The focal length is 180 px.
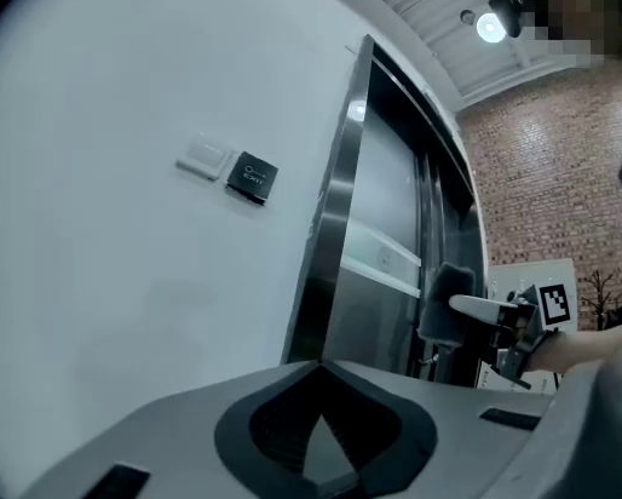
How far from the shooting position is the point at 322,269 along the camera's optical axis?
0.361 meters

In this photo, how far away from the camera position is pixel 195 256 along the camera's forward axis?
0.280 m

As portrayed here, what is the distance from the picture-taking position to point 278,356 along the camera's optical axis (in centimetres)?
31.5

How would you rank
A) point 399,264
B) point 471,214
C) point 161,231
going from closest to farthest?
point 161,231 → point 399,264 → point 471,214

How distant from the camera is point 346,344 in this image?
0.619m

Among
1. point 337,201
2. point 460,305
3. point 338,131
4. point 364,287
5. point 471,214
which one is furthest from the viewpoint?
point 471,214

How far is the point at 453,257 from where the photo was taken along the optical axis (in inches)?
54.67

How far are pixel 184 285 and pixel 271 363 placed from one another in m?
0.210

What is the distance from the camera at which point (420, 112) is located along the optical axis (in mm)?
1014

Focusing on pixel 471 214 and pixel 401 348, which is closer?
pixel 401 348

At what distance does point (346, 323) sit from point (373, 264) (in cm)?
28.2

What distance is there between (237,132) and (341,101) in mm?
444

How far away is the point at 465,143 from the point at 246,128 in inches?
147.72

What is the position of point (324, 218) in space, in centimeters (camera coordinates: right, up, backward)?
(2.9, 6.6, -38.3)

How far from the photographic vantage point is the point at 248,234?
33.4 centimetres

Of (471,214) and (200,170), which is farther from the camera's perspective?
(471,214)

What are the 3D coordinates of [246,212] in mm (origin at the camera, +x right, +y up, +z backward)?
(-123, 71, -339)

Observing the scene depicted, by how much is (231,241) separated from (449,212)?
1.928 m

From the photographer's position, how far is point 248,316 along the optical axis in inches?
12.04

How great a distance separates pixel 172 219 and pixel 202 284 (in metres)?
0.120

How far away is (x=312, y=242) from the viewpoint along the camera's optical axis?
0.370 meters

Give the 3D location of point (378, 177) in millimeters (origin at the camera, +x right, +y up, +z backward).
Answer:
(346, 382, -891)

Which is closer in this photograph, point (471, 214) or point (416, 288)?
point (416, 288)
